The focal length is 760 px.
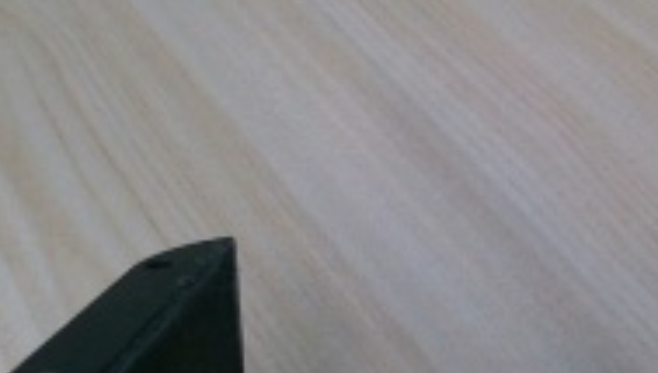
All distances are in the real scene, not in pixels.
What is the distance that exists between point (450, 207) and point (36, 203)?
7.8cm

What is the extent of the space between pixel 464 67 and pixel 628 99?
35 millimetres

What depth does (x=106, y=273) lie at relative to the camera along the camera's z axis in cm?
14.3

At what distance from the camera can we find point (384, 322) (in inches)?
5.22

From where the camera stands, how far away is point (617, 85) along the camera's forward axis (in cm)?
15.5

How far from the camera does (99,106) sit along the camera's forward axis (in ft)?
0.537

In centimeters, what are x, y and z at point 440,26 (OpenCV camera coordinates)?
(2.5, -3.5, 16.8)

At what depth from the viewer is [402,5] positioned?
172mm

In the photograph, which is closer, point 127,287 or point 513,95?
point 127,287

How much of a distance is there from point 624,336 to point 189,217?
3.25 inches

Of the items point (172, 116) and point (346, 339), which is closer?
point (346, 339)

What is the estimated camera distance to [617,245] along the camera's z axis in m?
0.135

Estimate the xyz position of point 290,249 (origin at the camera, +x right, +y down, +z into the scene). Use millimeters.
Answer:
(-6, 12, 142)

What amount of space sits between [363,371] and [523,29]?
0.277 feet

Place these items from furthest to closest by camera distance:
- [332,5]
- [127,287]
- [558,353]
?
1. [332,5]
2. [558,353]
3. [127,287]

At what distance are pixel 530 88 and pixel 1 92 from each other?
0.109 m

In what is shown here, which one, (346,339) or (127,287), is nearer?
(127,287)

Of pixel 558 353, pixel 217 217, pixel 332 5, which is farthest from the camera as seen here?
pixel 332 5

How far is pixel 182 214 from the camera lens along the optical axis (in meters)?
0.148

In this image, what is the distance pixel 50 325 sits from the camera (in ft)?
0.456

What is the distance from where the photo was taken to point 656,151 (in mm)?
145

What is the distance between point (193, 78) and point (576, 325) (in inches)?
3.66

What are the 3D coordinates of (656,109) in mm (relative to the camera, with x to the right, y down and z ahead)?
(68, -16, 151)
